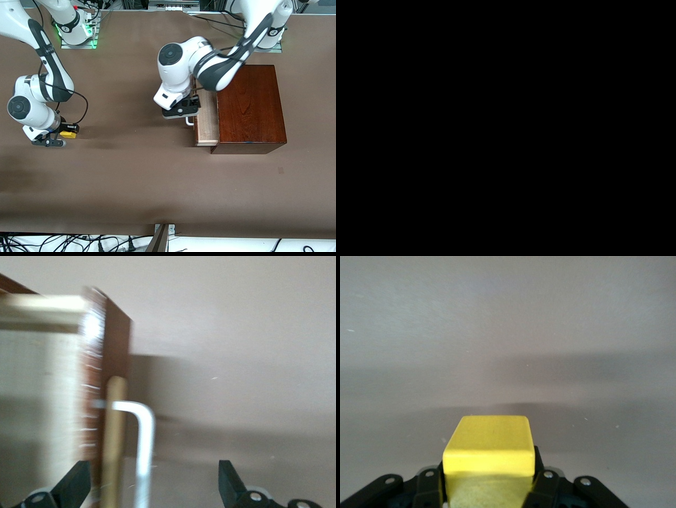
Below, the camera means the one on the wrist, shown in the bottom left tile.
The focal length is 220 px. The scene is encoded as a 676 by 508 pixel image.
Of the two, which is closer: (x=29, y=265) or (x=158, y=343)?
(x=158, y=343)

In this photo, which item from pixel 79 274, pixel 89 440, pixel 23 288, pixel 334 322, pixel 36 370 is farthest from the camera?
pixel 79 274

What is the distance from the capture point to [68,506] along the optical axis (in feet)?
0.391

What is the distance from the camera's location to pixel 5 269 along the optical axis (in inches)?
14.64

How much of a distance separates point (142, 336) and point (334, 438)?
316mm

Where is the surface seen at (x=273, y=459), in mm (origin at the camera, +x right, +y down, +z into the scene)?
(155, 114, 317)

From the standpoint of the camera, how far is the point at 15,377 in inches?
9.23

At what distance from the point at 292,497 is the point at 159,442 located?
210 millimetres

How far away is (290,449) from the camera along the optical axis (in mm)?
314

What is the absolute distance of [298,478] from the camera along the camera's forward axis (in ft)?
1.027

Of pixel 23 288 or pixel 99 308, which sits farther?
pixel 23 288

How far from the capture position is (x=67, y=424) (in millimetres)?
244

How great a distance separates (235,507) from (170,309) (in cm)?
29.3

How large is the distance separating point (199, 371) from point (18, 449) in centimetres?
24.9

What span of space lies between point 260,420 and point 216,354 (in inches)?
4.55

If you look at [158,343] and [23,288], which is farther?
[158,343]

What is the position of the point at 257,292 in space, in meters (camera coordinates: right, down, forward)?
(0.131, -0.131, 0.319)

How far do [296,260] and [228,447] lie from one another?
287 mm

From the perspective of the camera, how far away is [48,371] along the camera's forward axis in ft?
0.777

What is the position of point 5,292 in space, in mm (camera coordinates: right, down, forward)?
(-133, -74, 179)

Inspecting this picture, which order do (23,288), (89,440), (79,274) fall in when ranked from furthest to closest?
(79,274) > (23,288) > (89,440)

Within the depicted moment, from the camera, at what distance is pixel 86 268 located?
35.3cm

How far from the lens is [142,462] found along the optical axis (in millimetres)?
182
